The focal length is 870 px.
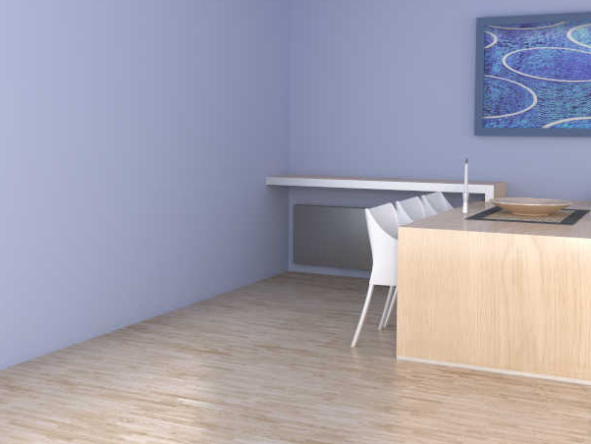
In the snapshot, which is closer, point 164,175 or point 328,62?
point 164,175

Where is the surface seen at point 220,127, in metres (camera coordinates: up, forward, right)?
(0.70, 6.38, -0.55)

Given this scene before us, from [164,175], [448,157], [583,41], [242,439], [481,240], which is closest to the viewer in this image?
[242,439]

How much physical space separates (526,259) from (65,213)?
2.48 m

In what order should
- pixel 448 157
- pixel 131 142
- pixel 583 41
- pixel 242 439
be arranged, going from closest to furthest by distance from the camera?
pixel 242 439, pixel 131 142, pixel 583 41, pixel 448 157

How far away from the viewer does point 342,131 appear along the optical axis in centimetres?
731

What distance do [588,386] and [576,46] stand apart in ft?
9.75

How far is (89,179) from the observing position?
4.99m

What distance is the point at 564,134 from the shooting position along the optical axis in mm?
6532

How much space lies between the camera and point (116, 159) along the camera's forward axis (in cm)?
521

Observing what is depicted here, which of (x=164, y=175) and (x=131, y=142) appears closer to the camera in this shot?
(x=131, y=142)

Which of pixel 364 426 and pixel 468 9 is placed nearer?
pixel 364 426

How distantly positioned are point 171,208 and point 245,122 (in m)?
1.24

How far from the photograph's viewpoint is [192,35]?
19.5ft

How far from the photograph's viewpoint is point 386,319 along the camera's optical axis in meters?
5.58

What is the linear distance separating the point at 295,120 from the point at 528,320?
3464 mm

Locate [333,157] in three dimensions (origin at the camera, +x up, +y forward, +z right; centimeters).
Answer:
(54, 736, 32)

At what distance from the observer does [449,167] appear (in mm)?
6976

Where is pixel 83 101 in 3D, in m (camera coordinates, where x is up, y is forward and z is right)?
(0.69, 4.89, -1.21)

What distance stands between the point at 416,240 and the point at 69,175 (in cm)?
195

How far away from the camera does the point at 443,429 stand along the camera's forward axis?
3.73 m

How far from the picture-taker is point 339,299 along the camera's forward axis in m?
6.43

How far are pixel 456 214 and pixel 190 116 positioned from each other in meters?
1.92
